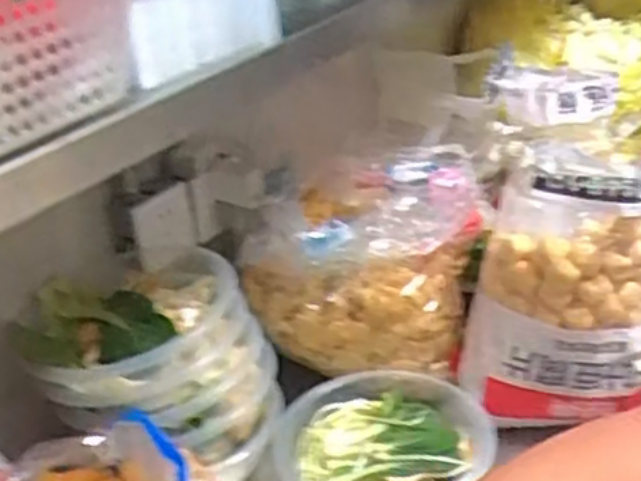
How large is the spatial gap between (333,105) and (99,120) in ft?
2.52

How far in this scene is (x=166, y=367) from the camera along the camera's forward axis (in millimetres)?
880

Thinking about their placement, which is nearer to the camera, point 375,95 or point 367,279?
point 367,279

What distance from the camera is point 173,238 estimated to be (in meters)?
1.03

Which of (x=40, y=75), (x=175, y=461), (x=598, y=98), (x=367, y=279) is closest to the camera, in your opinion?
(x=40, y=75)

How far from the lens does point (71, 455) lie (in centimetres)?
83.4

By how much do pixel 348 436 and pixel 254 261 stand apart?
9.24 inches

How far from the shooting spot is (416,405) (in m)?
1.04

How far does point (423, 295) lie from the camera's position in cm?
106.7

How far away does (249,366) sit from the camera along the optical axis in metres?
1.02

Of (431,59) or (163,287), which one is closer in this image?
(163,287)

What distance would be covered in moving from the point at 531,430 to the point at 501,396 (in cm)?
7.1

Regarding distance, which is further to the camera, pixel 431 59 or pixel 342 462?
pixel 431 59

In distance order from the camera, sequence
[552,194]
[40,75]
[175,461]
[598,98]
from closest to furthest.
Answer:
[40,75] < [175,461] < [552,194] < [598,98]

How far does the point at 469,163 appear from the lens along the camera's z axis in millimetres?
1354

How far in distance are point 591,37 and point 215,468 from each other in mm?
1073

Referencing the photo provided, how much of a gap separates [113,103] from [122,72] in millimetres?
23

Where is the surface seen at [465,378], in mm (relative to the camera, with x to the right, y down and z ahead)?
(171, 163, 1073)

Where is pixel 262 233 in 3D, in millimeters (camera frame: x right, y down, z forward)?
(-67, -9, 1063)

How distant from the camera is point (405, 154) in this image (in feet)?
4.21

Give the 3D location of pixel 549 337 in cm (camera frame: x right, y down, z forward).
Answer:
(24.4, 10.4, 96.7)

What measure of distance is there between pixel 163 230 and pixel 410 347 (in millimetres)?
311

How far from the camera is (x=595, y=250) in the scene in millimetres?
940
